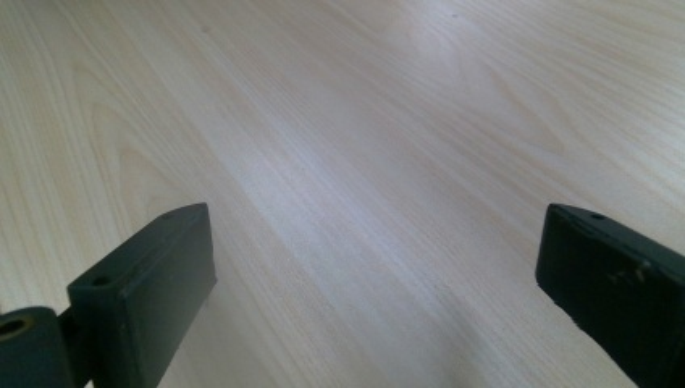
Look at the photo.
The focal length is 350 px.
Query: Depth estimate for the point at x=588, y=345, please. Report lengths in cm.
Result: The point at x=588, y=345 sits about 12.6 cm away.
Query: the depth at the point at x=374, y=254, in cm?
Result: That's 14.7 cm.
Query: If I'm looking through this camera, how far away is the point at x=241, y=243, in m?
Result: I'd say 0.153 m.
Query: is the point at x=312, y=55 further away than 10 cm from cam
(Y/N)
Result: Y
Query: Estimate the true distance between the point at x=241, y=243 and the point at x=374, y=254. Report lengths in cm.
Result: Straight line: 5.8 cm.
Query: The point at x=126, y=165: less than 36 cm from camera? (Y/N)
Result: Y
